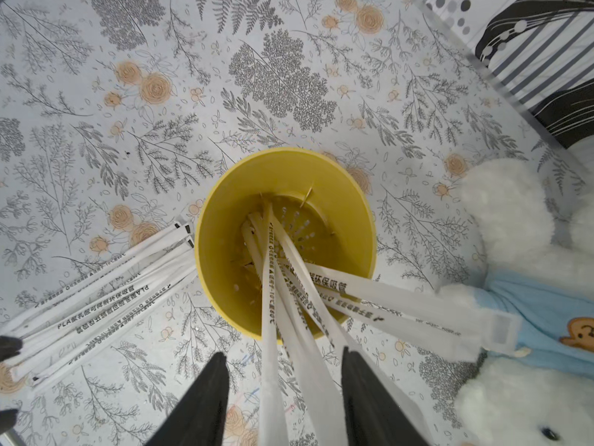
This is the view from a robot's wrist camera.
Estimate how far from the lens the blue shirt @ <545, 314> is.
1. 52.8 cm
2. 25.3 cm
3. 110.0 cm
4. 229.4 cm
2

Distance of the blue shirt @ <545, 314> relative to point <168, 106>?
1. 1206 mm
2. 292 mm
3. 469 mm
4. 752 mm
3

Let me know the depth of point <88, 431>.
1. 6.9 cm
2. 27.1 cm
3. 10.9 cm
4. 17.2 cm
2

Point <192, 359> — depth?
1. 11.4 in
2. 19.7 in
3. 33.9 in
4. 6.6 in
1

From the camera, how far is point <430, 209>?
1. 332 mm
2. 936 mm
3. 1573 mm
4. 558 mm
1

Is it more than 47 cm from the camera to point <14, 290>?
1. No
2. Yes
1

